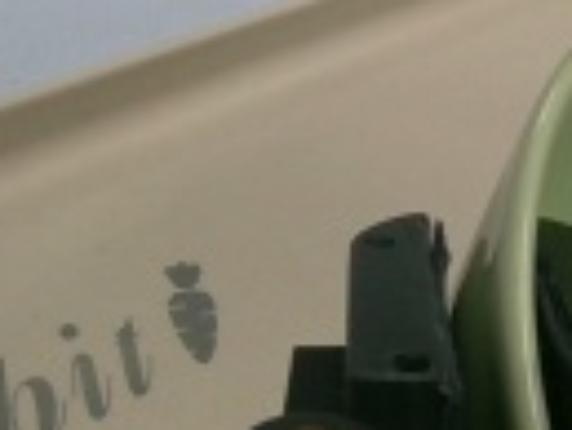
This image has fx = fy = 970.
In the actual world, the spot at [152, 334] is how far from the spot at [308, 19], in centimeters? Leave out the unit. 8.3
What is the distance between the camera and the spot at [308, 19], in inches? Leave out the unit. 8.4
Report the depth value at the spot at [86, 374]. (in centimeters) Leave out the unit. 16.1
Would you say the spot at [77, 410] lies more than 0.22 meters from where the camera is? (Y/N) N
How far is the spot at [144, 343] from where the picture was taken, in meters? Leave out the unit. 0.167
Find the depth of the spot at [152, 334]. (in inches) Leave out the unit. 6.6
